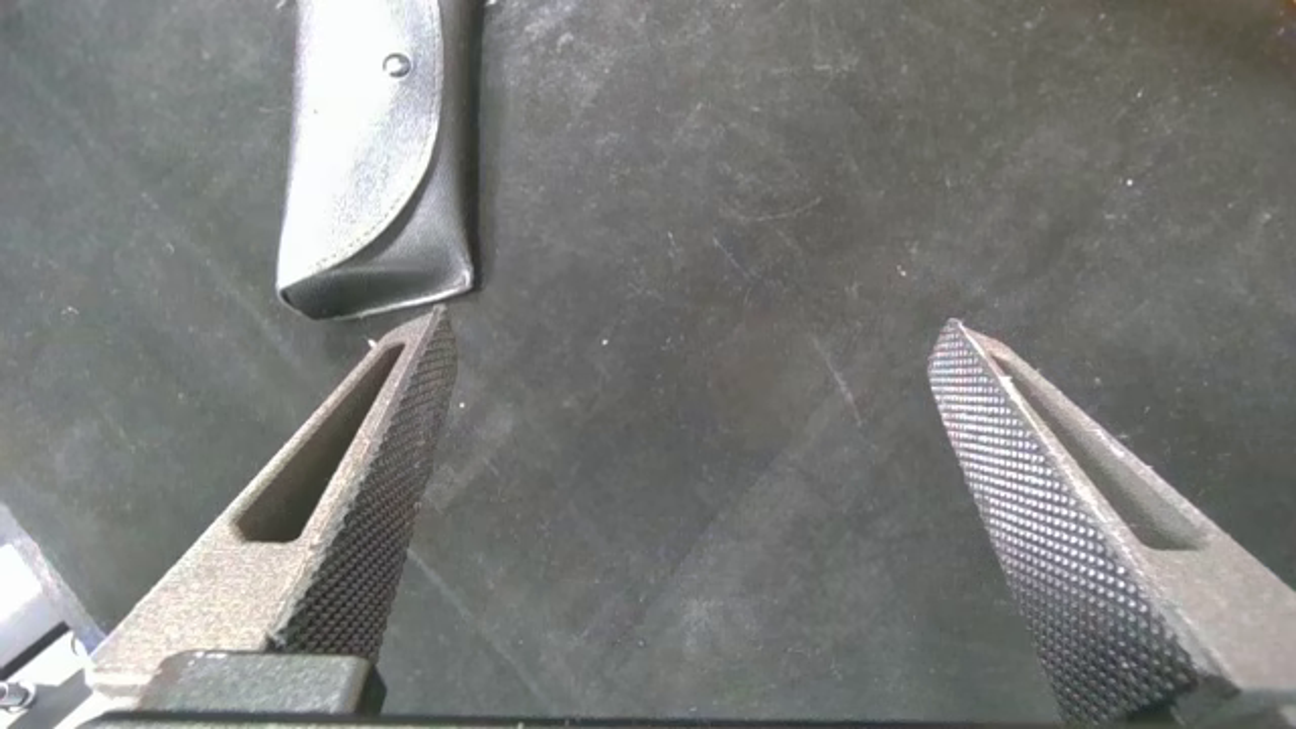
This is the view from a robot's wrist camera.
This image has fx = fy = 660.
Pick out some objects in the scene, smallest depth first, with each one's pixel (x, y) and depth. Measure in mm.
1. silver metal object: [1130, 600], 68 mm
2. silver metal object: [379, 197], 242 mm

